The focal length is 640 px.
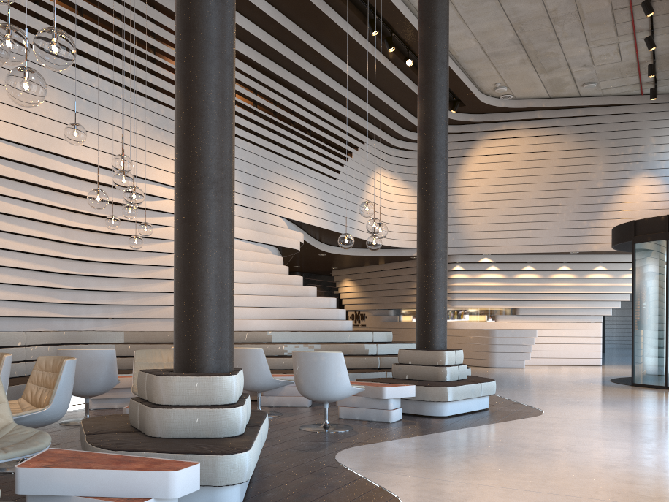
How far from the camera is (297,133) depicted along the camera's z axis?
12.1 m

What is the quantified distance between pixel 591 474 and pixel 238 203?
7.14 m

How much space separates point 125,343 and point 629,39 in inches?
400

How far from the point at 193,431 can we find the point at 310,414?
3644mm

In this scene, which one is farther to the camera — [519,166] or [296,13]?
[519,166]

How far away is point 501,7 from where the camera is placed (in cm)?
1102

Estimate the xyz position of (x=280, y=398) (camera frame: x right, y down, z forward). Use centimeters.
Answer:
(-66, 180, 772)

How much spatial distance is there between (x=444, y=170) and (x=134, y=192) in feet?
13.2

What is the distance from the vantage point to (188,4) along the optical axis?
4.07 m

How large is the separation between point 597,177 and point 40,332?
12.3 m

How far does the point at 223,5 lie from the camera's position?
4122mm

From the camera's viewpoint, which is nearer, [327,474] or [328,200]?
[327,474]

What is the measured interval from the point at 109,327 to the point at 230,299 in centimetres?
529

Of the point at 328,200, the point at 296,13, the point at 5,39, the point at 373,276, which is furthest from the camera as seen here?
the point at 373,276

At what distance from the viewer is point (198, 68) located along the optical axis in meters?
4.02

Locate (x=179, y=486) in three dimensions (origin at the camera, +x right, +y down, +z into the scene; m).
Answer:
(-0.68, 1.03, 2.71)

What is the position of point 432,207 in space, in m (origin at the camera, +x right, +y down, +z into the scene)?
(1.18, -0.52, 7.90)

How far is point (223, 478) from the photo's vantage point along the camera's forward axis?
3.15 metres

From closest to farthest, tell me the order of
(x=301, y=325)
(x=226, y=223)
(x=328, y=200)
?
(x=226, y=223) < (x=301, y=325) < (x=328, y=200)

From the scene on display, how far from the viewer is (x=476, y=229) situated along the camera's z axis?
15614mm

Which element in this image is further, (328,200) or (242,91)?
(328,200)

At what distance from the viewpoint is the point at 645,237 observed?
10.8m

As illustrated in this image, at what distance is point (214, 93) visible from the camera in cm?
402
